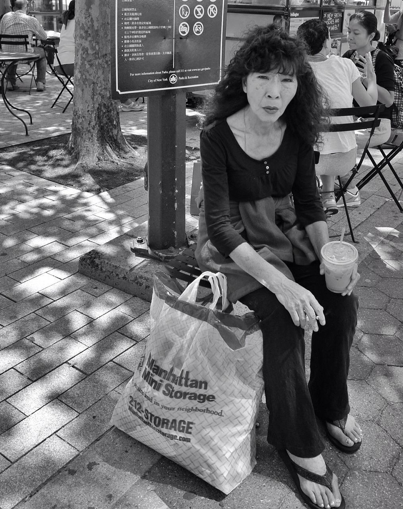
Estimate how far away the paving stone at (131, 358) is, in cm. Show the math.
Opposite edges: (144, 340), (128, 370)
Actual size: about 17.8 cm
Size in pixels = sqrt((144 - 128)^2 + (370 - 340)^2) = 34 px
Focal length: about 570 px
Distance from the camera = focal length * actual size / size in pixels = 570 * 17.8 / 34 = 298.4 cm
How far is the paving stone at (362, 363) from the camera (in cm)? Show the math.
Opposite edges: (354, 346), (354, 379)
Actual size: about 17.6 cm
Size in pixels = 379 - 346 = 33 px
Distance from the camera = focal length * actual size / size in pixels = 570 * 17.6 / 33 = 304.0 cm
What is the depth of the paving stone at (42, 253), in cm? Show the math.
Opposite edges: (22, 261), (62, 244)
Actual size: about 31.8 cm
Size in pixels = sqrt((62 - 22)^2 + (261 - 244)^2) = 43 px
Distance from the camera = focal length * actual size / size in pixels = 570 * 31.8 / 43 = 421.5 cm
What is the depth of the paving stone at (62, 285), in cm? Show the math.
Opposite edges: (45, 296), (84, 276)
Actual size: about 28.2 cm
Size in pixels = sqrt((84 - 45)^2 + (296 - 276)^2) = 44 px
Distance from the camera = focal length * actual size / size in pixels = 570 * 28.2 / 44 = 365.3 cm
